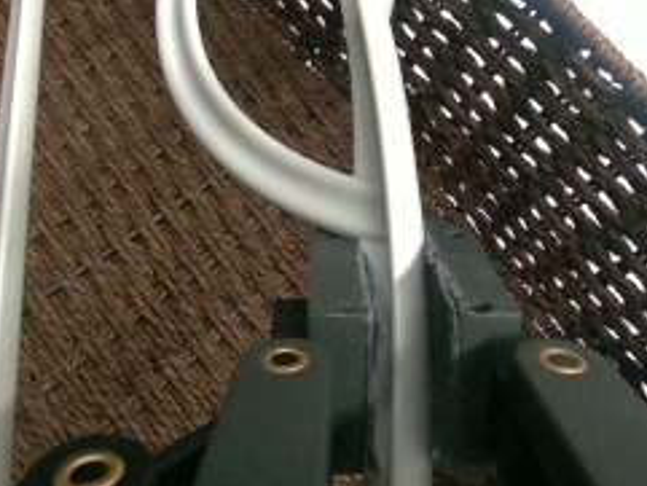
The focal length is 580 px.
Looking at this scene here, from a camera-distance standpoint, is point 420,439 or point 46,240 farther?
point 46,240

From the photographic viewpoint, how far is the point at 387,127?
0.106m

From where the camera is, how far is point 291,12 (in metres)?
0.273

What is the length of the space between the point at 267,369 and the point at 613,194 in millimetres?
175

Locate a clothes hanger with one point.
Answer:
(358, 111)

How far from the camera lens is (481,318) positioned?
0.255 feet

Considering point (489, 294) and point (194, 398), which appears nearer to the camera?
point (489, 294)

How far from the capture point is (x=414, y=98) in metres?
0.249

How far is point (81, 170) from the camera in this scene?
24.1 centimetres

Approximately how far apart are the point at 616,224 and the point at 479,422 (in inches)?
6.24

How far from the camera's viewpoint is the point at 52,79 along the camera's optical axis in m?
0.252

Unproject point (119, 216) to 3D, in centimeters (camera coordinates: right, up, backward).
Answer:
(-8.3, 1.1, -23.8)

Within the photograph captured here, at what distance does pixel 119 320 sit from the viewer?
0.224m

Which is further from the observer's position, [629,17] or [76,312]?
[629,17]

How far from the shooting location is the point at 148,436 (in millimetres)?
213

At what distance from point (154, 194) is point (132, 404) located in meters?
0.084

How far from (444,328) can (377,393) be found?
0.051 feet

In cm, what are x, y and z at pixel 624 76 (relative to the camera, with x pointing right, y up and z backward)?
(9.4, 5.2, -17.7)
